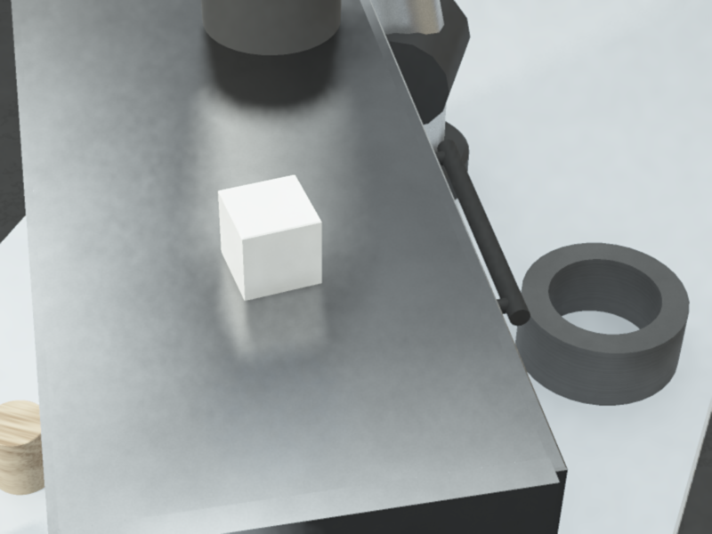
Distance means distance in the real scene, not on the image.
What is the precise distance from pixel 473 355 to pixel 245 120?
19.7cm

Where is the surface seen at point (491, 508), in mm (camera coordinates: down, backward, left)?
(92, -572, -52)

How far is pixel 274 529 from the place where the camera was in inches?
21.81

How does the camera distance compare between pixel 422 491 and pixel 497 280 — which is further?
pixel 497 280

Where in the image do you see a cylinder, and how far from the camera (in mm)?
(20,448), 903 mm

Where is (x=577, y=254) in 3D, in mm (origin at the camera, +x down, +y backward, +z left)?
(-9, -1041, -153)

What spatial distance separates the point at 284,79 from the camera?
77.8 centimetres

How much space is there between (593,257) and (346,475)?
50.3 cm

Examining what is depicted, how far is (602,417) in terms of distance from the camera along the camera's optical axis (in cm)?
98.8

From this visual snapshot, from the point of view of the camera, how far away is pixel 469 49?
1329mm

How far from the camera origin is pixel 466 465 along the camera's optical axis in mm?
577

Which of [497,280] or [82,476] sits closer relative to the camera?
[82,476]

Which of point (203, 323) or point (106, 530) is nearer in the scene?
point (106, 530)

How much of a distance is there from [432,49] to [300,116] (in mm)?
329

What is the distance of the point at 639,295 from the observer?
1.04 m

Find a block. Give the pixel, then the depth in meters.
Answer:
[271, 237], 0.629 meters

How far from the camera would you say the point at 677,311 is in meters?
1.00

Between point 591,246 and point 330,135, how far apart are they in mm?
357

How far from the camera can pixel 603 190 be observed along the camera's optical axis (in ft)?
3.86
